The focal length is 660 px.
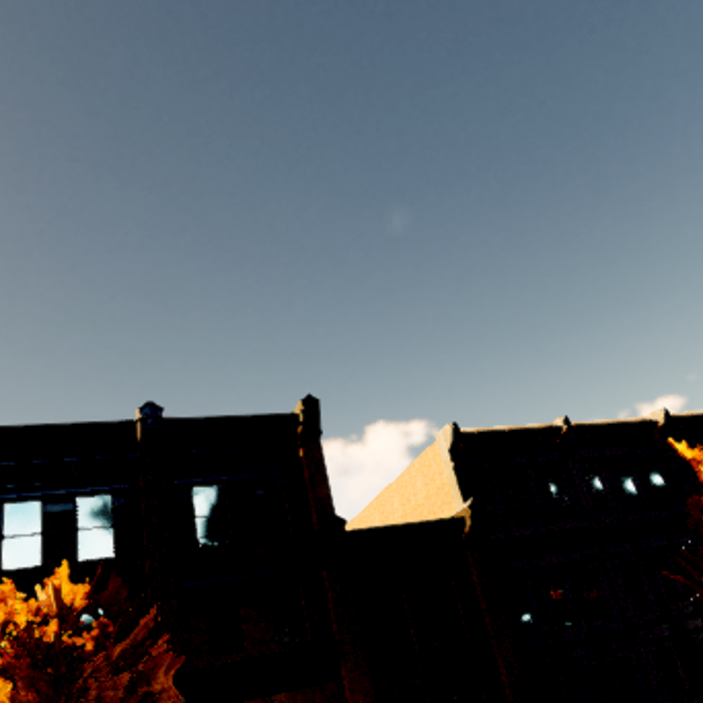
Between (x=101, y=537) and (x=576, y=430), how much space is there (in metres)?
17.6

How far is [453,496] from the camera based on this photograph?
23288mm

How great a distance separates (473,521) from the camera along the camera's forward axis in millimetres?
21192

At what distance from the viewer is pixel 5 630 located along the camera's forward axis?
38.7ft

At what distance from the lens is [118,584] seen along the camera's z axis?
1514 centimetres

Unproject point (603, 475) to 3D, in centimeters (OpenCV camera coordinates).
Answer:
(994, 505, 2575)

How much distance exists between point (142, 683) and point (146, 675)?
7.1 inches

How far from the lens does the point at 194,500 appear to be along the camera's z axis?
1941cm

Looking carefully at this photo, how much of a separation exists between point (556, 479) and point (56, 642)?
1845 centimetres

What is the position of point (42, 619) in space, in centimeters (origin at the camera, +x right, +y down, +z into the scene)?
(-563, 494, 1179)

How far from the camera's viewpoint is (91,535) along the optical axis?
17.9 m

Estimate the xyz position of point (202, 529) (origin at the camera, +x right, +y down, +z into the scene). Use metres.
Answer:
(-4.36, 5.30, 19.03)

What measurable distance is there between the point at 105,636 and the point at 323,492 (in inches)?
342

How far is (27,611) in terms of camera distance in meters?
11.5

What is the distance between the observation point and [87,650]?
42.1 ft

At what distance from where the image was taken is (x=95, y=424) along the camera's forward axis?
18857 mm
